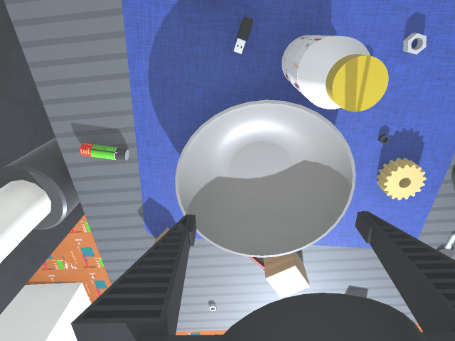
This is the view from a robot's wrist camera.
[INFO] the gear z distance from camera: 31 cm
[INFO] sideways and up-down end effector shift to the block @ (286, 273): right 4 cm, then down 16 cm
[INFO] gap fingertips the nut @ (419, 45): 23 cm
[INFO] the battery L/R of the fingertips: left
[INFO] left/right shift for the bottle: right 3 cm
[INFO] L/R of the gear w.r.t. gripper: right
